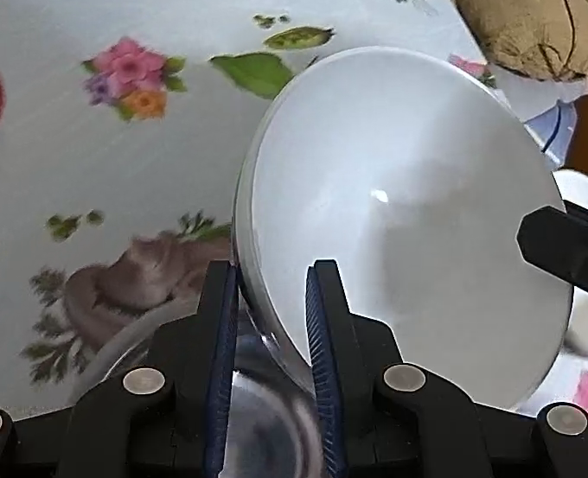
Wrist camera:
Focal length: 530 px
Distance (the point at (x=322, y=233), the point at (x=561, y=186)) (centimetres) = 18.6
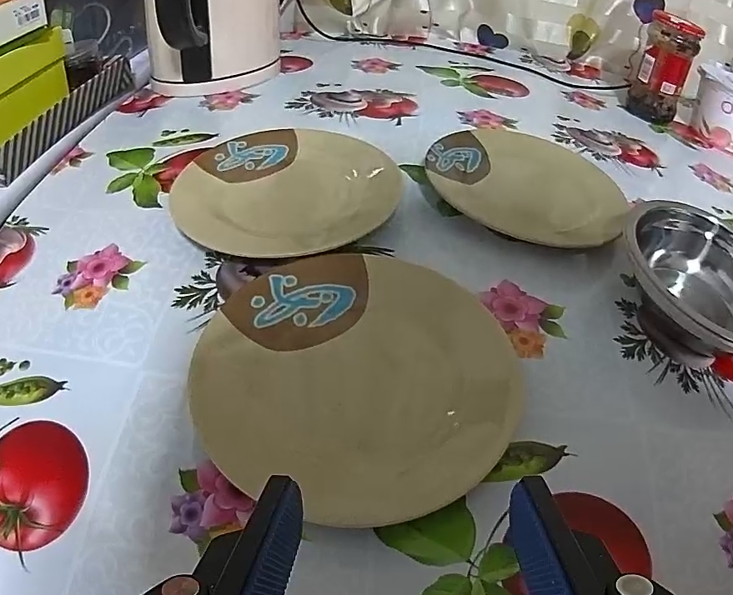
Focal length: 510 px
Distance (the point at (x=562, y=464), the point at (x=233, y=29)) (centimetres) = 46.0
